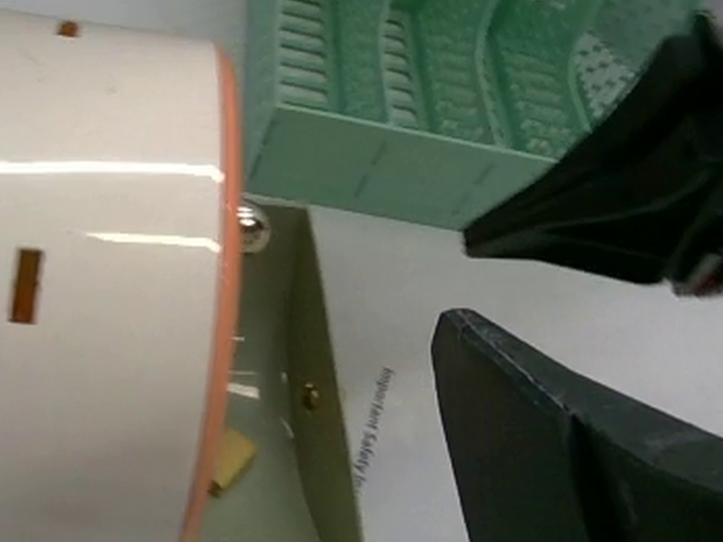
The distance from the camera to pixel (653, 21) is 28.0 inches.
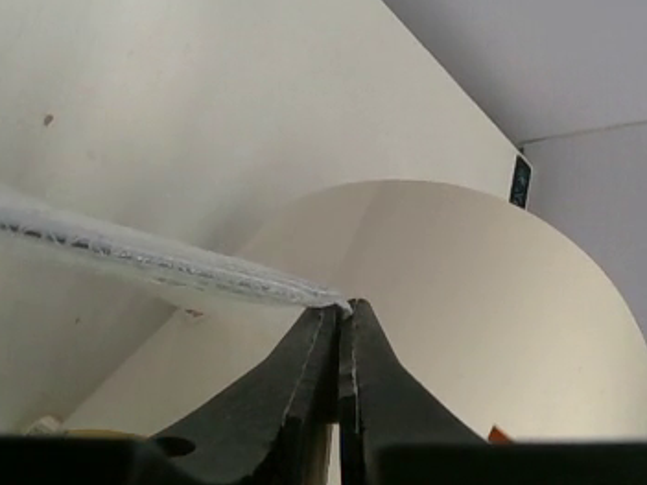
The distance from the camera to pixel (67, 414) is 15.0 inches.
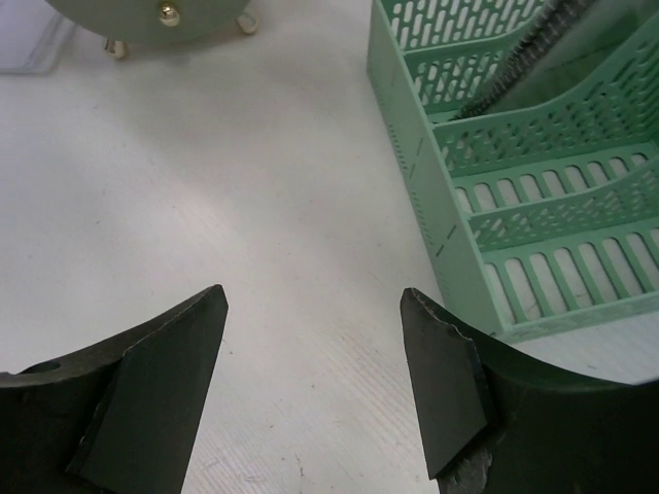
The distance from the camera to pixel (259, 38) is 18.5 inches.
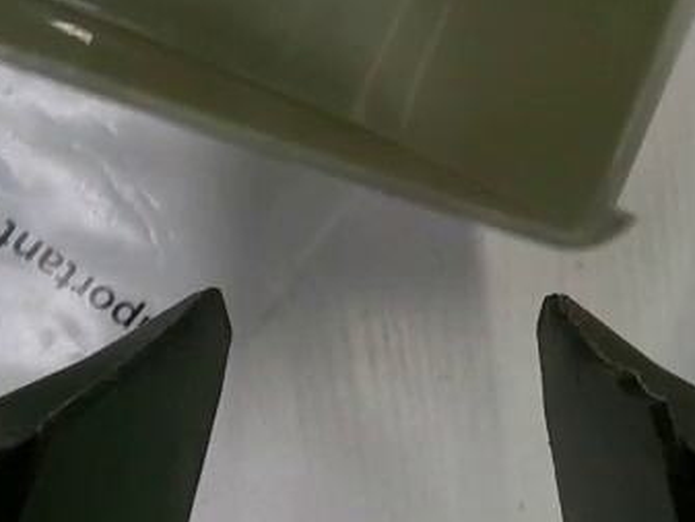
The distance from the camera to pixel (384, 415) is 8.0 inches.
